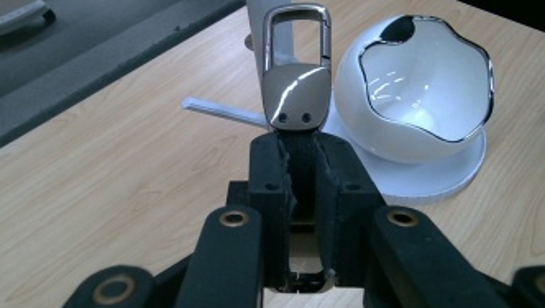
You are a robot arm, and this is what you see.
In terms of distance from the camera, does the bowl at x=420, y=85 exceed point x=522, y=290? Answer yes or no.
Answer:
yes
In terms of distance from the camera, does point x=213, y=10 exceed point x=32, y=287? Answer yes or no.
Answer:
yes
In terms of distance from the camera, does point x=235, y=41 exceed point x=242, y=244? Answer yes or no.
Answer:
yes
